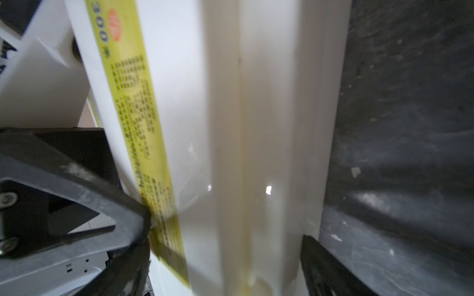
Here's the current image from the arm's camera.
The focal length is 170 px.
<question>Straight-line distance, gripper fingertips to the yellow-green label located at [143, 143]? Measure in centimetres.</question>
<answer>6.9 cm</answer>
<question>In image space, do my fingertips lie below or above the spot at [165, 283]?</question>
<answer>above</answer>
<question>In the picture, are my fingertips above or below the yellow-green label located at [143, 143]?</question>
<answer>below</answer>
